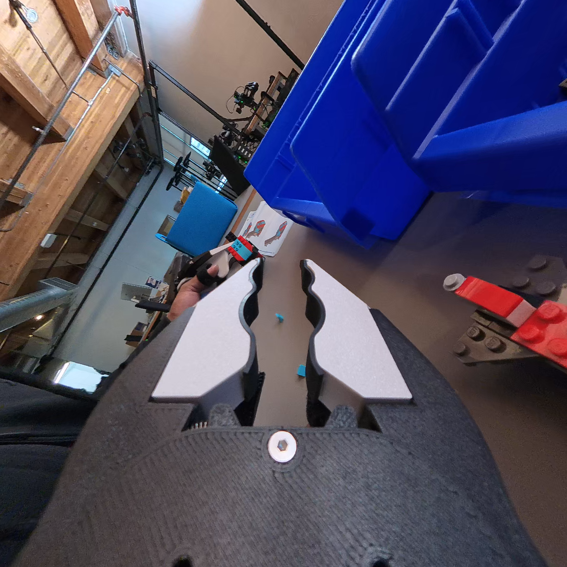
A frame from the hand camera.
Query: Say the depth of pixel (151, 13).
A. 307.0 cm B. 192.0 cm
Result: A
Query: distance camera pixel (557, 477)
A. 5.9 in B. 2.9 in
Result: B
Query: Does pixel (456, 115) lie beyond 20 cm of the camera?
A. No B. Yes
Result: A
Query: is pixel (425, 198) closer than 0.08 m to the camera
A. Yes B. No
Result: B
